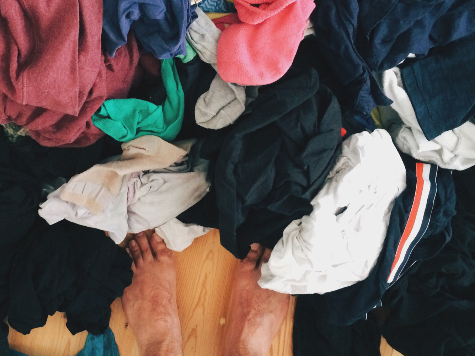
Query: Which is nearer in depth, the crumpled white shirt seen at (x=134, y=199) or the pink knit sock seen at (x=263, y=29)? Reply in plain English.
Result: The pink knit sock is nearer.
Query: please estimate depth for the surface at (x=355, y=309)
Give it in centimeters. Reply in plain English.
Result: 110.2 cm from the camera.
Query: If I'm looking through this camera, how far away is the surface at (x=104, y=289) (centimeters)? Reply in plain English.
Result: Its depth is about 116.6 cm.
